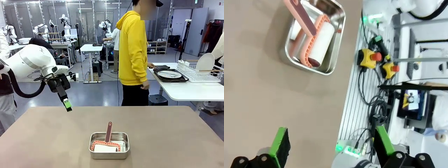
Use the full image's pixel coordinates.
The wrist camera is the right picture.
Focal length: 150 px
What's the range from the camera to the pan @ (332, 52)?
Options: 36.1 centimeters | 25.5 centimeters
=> 36.1 centimeters
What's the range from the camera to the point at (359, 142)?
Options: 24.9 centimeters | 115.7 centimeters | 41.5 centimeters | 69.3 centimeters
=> 69.3 centimeters
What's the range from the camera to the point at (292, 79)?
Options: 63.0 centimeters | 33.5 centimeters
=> 33.5 centimeters
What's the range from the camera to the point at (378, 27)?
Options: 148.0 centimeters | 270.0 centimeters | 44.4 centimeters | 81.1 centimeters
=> 81.1 centimeters
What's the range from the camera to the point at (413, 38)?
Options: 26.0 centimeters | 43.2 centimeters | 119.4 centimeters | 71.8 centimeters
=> 119.4 centimeters
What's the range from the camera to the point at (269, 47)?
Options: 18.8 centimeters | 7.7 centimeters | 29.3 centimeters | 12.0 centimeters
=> 29.3 centimeters
